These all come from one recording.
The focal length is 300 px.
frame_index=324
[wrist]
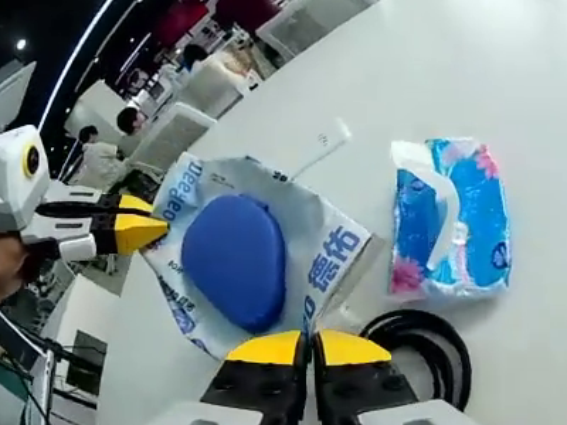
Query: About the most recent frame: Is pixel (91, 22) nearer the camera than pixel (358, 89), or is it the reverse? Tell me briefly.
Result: Pixel (358, 89), it seems.
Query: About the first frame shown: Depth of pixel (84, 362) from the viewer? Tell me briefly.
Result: 75.9 centimeters.
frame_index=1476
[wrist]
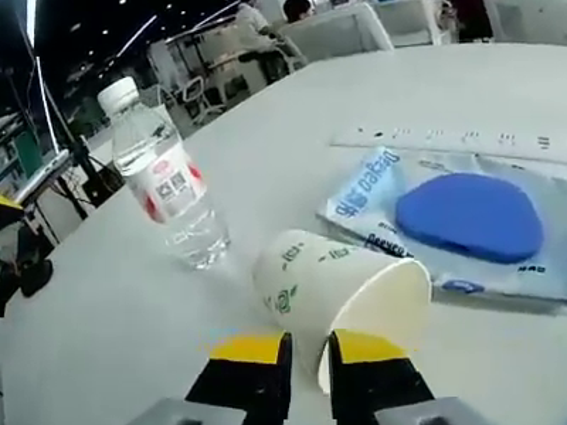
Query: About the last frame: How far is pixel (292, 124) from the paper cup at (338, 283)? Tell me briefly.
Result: roughly 41.9 centimeters
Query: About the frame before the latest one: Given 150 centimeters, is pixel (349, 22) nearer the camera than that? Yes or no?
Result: Yes
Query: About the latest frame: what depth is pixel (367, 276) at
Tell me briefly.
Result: The camera is 11.8 centimeters from pixel (367, 276).
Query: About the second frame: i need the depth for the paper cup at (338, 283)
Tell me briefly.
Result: Roughly 12.4 centimeters from the viewpoint.
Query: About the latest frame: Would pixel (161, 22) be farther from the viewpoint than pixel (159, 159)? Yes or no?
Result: Yes
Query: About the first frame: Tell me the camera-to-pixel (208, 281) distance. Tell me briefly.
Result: Pixel (208, 281) sits about 20.6 centimeters away.
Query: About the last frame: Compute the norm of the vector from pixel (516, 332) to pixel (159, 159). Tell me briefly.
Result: Looks like 26.1 centimeters.
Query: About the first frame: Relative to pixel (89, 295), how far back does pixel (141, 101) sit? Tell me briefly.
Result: Approximately 156.3 centimeters.
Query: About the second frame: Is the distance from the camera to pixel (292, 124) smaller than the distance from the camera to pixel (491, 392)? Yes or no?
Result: No
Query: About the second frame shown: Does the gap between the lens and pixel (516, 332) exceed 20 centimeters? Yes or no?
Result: No
